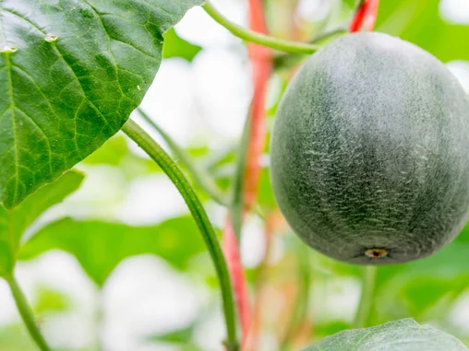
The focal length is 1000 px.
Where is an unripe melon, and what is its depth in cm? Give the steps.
Position in the image: (376, 152)
Edges: (361, 32), (390, 263)
Size in the image = √((390 - 361)² + (263 - 32)²) = 233 px
True size ≈ 13.0 cm
Distance from the camera = focal length · true size / size in the image = 1000 · 13.0 / 233 = 55.8 cm
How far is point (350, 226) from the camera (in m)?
0.56
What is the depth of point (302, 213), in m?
0.57
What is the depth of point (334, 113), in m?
0.55
